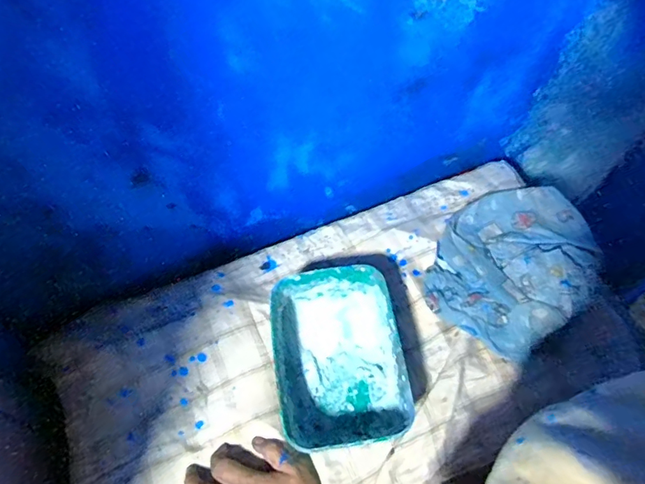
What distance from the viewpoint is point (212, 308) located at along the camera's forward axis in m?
0.633

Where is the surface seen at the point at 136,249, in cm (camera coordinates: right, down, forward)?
(-24.9, 1.0, 64.6)

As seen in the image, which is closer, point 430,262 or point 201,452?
point 201,452

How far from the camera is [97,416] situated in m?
0.578

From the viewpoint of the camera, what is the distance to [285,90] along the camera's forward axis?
0.568m

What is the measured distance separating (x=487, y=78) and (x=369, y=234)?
0.290 m

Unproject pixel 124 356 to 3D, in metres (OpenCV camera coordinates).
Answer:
(-0.252, 0.147, 0.616)

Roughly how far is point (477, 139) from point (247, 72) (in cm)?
47.3

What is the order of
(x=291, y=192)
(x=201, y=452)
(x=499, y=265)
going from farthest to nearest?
(x=291, y=192) → (x=499, y=265) → (x=201, y=452)

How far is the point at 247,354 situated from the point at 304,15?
39.6cm

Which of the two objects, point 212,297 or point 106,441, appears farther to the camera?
point 212,297

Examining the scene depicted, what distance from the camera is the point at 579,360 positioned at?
1.947 ft

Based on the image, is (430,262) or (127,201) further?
(430,262)

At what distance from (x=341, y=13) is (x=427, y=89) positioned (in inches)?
8.50

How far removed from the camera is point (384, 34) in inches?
22.41

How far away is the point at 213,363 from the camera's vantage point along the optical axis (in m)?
0.603

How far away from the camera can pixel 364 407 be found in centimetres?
58.8

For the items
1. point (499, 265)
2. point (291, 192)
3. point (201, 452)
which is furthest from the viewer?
point (291, 192)

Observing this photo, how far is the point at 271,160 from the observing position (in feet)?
2.156

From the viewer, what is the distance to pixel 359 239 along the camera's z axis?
27.34 inches

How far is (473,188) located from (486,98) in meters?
0.148

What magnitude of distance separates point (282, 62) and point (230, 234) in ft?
0.913

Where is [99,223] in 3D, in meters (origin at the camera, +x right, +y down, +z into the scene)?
(-0.275, -0.023, 0.597)
